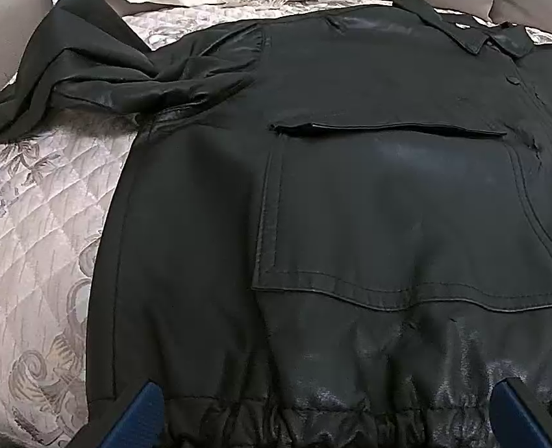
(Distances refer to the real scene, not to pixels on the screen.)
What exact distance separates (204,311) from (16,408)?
0.124 metres

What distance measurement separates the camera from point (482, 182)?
218 millimetres

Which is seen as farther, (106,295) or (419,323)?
(106,295)

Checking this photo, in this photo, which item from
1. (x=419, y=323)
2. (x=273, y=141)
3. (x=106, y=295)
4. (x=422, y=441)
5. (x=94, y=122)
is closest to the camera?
(x=422, y=441)

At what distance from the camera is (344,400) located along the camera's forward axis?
14.0cm

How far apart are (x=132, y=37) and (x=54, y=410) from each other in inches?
13.15

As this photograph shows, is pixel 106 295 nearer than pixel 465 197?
Yes

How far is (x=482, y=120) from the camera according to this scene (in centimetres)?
27.5

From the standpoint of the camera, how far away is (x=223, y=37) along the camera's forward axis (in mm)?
368

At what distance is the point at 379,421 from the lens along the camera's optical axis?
135 mm

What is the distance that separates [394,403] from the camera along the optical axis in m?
0.139

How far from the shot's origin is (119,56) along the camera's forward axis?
287mm

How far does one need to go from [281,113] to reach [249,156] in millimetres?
58

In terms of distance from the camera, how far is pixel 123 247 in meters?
0.197

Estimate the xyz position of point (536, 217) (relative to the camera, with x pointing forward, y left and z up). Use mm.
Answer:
(202, -154, 7)

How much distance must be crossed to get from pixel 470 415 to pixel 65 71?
0.324 m

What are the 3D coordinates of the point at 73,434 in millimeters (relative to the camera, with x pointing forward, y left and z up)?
(159, 104, -99)

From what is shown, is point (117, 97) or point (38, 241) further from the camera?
point (117, 97)

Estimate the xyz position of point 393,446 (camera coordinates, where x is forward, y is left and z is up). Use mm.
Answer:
(129, -43, -84)

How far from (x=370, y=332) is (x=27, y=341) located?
17.9cm

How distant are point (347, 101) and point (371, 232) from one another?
0.424ft

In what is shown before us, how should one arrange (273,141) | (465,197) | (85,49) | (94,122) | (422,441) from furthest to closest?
(94,122)
(85,49)
(273,141)
(465,197)
(422,441)

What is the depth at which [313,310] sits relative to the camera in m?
0.165
